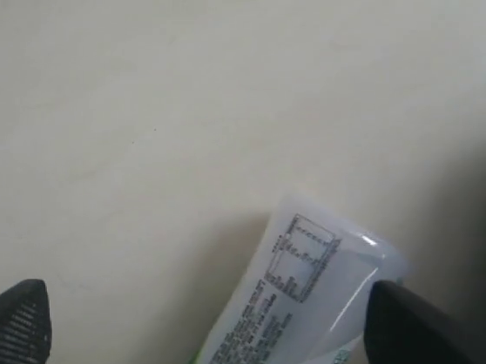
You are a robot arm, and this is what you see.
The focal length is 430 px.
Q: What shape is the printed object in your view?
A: Roughly cylindrical
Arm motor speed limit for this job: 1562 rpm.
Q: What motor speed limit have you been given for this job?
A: My motor speed limit for this job is 1562 rpm.
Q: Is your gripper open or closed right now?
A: My gripper is open.
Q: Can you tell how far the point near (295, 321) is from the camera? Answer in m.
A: 0.182 m
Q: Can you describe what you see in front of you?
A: I see a pale, plain surface with a whitish object that has dark printing on it, partly cut off at the bottom of the view. Dark gripper fingers show at the lower left and lower right, and the right side of the view is dark.
